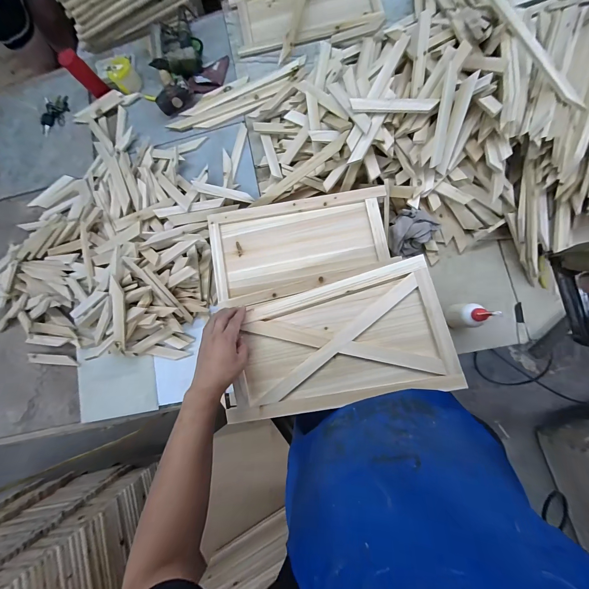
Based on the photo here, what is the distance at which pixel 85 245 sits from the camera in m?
0.73

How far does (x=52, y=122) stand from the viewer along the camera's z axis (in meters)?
0.86

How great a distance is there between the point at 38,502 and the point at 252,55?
1977mm

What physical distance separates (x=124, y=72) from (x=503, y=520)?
123.0 cm

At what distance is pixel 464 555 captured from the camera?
200 mm

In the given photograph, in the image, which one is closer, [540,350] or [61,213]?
[540,350]

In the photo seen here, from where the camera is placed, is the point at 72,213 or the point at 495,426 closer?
the point at 72,213

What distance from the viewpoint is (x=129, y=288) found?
0.68 metres

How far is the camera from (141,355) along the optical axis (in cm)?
76.4

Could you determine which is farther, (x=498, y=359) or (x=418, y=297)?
(x=498, y=359)

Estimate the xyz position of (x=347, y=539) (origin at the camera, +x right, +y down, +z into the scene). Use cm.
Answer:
(4.6, 21.4, 22.8)

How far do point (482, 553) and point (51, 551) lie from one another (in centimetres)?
120.4

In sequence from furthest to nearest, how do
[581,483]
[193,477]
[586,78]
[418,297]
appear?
[581,483], [586,78], [418,297], [193,477]

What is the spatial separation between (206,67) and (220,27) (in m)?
0.15

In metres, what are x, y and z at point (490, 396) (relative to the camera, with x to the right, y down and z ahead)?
(0.917, 0.478, 1.218)

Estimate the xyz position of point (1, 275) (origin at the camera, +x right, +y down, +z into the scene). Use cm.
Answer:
(-93.7, -6.0, 83.5)

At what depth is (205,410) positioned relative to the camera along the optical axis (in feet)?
1.39

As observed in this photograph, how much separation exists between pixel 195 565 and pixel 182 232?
2.204 ft

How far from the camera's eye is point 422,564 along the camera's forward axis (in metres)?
0.20

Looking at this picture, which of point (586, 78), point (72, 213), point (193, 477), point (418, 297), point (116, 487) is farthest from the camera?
point (116, 487)

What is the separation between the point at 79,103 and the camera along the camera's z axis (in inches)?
34.88

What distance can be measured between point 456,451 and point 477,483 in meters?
0.05

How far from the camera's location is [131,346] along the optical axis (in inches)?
29.54
